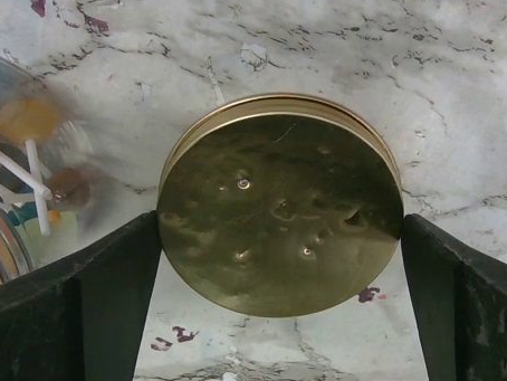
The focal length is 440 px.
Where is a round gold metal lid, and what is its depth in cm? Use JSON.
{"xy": [279, 207], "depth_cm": 13.8}
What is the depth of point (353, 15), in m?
0.13
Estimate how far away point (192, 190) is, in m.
0.14
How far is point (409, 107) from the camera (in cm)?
14.2
